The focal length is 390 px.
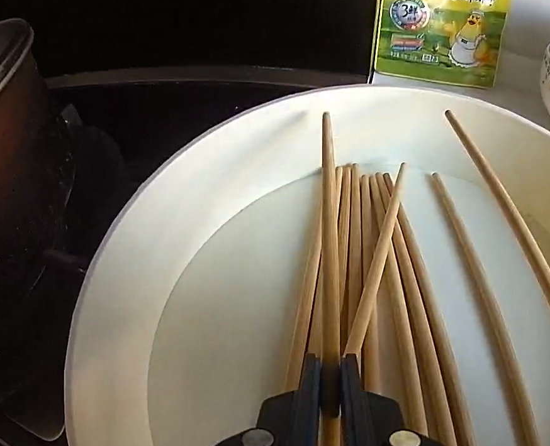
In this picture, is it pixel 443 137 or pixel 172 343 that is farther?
pixel 443 137

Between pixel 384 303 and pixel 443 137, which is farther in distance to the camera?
pixel 443 137

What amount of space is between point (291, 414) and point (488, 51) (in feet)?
1.223

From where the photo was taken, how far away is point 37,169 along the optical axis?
0.560ft

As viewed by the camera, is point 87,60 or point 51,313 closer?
point 51,313

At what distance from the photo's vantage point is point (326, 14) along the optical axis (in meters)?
0.293

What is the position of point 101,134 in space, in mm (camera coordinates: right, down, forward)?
(-129, -68, 260)

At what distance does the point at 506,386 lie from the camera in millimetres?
150

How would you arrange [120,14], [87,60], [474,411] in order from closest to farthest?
1. [474,411]
2. [120,14]
3. [87,60]

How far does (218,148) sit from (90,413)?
136mm

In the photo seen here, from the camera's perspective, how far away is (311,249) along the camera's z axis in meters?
0.203

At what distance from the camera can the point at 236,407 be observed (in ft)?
0.527

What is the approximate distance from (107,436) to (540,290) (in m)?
0.230

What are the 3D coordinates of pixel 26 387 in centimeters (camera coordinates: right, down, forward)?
(-16.0, 9.5, 18.8)

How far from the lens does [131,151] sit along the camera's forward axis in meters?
0.317

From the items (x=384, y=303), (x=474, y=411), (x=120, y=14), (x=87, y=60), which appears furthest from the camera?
(x=87, y=60)

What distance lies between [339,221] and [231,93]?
0.669ft

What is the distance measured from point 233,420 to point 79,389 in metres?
0.072

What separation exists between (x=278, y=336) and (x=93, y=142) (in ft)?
0.607

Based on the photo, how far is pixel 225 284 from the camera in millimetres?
199

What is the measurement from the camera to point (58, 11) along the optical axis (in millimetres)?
340

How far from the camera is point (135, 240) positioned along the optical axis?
169 mm

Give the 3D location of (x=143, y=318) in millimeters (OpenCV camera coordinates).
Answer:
(-65, 44, 176)
